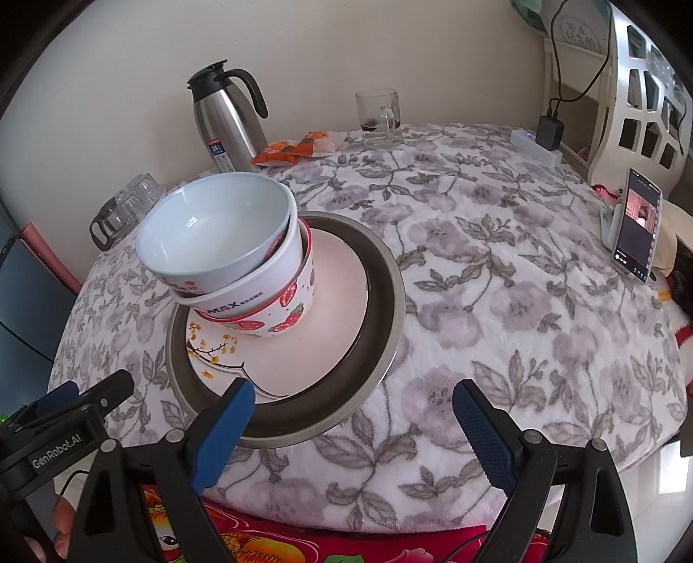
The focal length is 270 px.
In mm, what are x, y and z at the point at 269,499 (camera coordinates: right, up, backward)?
(-73, -173, -183)

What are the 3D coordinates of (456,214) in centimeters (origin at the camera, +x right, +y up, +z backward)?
(13.9, 12.1, -32.0)

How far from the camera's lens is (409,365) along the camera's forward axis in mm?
232

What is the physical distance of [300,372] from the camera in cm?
19.3

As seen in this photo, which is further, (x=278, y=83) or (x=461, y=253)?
(x=278, y=83)

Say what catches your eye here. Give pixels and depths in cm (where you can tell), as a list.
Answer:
- thermos [228,121]: 39.3 cm
- glass mug [379,115]

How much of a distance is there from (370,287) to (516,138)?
502 mm

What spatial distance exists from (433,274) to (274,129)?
56.5 cm

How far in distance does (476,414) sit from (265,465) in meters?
0.202

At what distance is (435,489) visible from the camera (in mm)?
169

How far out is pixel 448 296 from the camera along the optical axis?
26.1 centimetres

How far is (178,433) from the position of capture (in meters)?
0.066

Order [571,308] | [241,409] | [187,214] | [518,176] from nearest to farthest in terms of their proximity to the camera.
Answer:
1. [241,409]
2. [187,214]
3. [571,308]
4. [518,176]

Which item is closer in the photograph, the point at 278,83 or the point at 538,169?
the point at 538,169

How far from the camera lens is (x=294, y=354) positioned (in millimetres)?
212

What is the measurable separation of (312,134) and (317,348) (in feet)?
1.528

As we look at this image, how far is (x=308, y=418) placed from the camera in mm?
167

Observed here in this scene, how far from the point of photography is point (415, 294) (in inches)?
10.61
